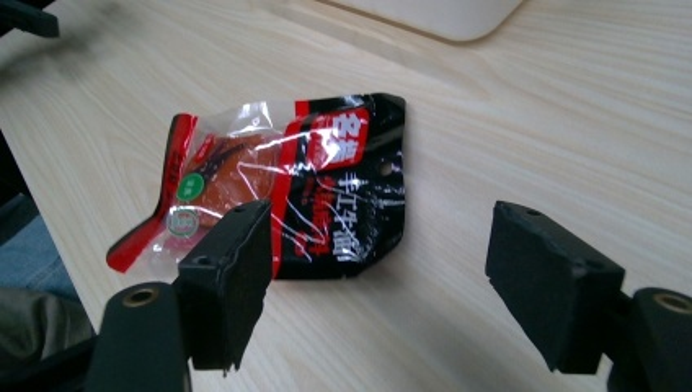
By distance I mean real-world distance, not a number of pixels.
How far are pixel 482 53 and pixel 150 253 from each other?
0.747ft

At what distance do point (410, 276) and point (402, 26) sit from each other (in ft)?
0.60

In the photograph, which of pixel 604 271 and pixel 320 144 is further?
pixel 320 144

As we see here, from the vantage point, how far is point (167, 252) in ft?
0.62

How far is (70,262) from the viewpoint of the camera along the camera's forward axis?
22.6cm

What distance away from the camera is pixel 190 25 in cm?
34.7

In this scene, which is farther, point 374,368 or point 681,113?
point 681,113

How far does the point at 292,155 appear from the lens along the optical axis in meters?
0.20

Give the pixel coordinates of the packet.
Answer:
[286,188]

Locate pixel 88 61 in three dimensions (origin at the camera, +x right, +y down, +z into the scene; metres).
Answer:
(-0.270, -0.141, 0.370)

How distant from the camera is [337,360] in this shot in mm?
151

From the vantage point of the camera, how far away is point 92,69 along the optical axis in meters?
0.36

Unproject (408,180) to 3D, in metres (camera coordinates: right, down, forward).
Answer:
(0.033, -0.008, 0.188)

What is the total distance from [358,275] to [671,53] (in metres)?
0.20

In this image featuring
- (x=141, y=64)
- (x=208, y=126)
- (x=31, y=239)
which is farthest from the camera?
(x=31, y=239)

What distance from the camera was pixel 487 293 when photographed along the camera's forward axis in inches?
5.85

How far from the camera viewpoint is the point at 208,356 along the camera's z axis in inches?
2.72

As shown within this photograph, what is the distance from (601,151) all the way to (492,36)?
10.3cm
